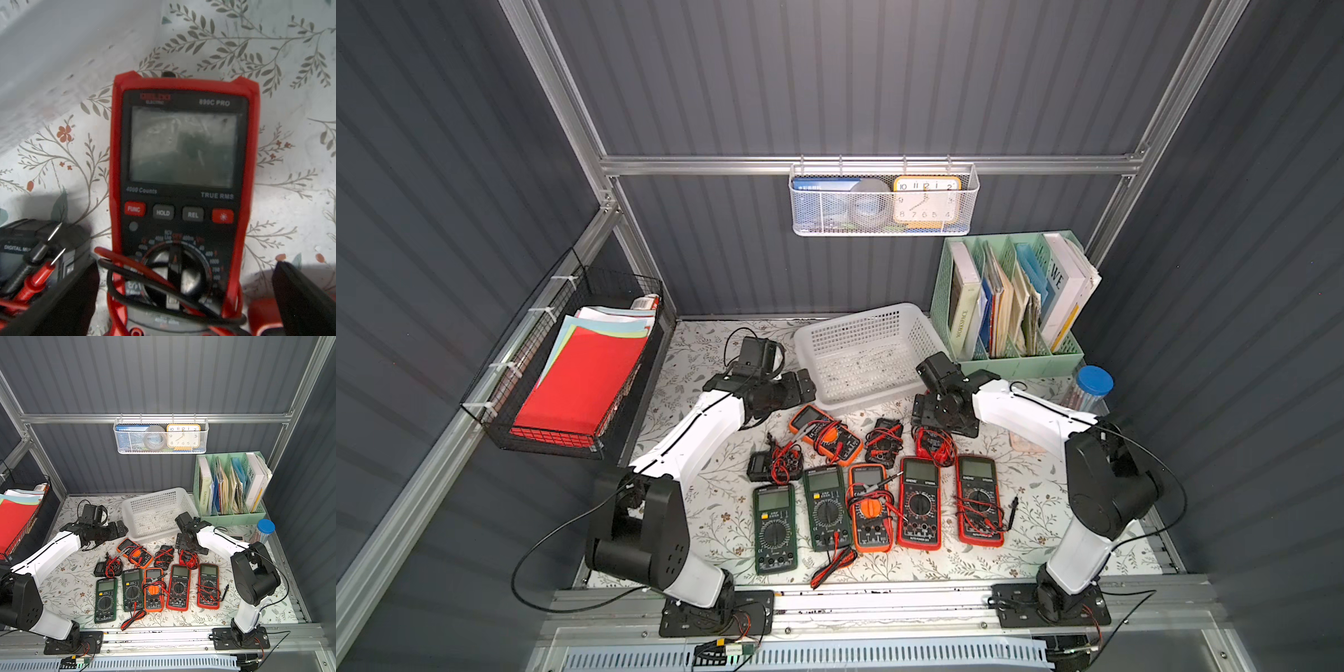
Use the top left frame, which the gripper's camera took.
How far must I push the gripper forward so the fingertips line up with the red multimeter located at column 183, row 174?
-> 2.5 cm.
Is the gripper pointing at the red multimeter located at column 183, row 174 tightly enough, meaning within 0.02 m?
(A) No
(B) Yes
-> A
